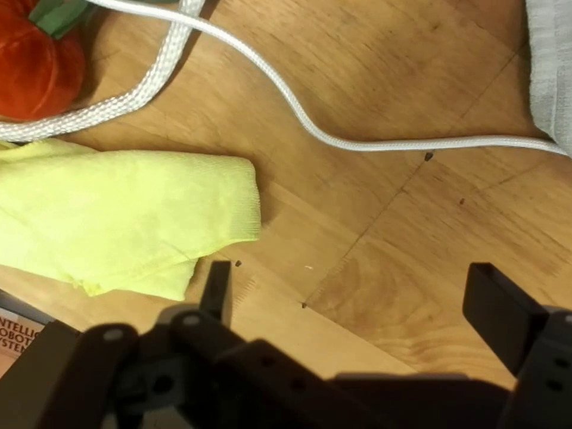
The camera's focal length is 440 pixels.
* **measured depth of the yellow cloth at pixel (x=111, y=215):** 11.6 inches
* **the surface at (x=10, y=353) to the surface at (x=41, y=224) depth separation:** 22.7 inches
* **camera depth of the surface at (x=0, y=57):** 9.0 inches
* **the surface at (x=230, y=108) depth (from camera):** 11.7 inches
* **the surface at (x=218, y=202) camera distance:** 11.6 inches
